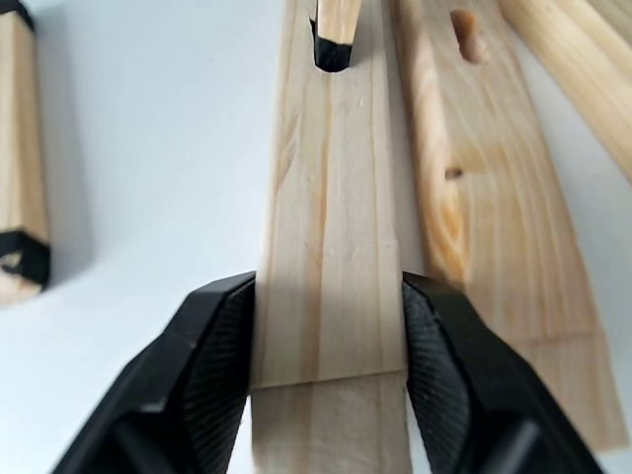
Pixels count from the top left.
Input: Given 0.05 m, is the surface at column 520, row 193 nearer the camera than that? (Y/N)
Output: N
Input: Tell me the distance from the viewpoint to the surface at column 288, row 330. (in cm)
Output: The camera sees the surface at column 288, row 330 at a depth of 7.8 cm.
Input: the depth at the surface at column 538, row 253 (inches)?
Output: The surface at column 538, row 253 lies at roughly 3.7 in from the camera.
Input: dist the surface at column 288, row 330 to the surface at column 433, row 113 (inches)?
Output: The real-world distance between the surface at column 288, row 330 and the surface at column 433, row 113 is approximately 3.9 in.
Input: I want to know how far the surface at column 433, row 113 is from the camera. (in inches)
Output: Seen from the camera, the surface at column 433, row 113 lies at a depth of 4.6 in.
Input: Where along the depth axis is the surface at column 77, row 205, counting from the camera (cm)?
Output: The camera is separated from the surface at column 77, row 205 by 11.7 cm.
